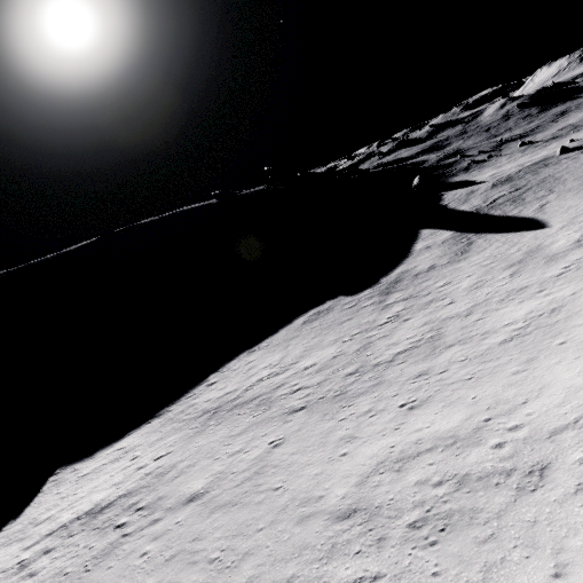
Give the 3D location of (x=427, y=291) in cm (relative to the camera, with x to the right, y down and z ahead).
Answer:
(1130, 11, 3016)

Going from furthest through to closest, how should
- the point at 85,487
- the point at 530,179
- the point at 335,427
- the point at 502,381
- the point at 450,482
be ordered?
the point at 530,179, the point at 85,487, the point at 335,427, the point at 502,381, the point at 450,482

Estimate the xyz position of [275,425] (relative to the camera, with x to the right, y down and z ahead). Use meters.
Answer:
(-0.84, 7.19, 19.17)

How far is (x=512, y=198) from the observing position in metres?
42.8

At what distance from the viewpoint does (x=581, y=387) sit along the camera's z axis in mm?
11737

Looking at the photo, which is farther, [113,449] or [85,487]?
[113,449]

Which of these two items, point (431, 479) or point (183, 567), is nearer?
point (431, 479)

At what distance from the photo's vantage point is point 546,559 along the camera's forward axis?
7.46m

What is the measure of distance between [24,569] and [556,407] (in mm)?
24085

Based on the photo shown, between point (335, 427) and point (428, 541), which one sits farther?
point (335, 427)

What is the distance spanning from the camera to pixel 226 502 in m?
14.6

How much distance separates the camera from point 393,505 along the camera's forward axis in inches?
421

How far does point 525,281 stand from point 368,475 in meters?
18.0

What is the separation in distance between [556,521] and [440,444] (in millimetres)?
4319

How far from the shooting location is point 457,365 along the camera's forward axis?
16990 millimetres

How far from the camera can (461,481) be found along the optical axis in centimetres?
1044

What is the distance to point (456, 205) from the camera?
51.6 meters

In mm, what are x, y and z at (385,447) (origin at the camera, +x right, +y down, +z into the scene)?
(3551, 5922, 13501)

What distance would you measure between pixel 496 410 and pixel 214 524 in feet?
36.8

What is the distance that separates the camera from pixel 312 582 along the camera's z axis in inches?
373

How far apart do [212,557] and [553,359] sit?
14.5 m

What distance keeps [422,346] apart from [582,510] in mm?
12892

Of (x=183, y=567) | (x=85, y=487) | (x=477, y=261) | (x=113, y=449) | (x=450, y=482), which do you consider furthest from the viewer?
(x=477, y=261)
